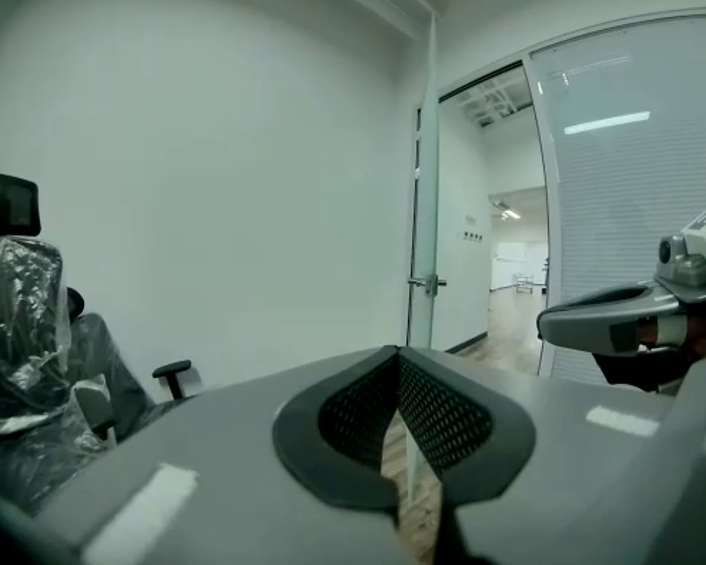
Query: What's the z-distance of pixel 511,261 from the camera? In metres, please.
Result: 2.983
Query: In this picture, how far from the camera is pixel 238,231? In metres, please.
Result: 1.076
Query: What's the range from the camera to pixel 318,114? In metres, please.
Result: 1.154
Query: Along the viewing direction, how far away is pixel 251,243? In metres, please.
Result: 1.118
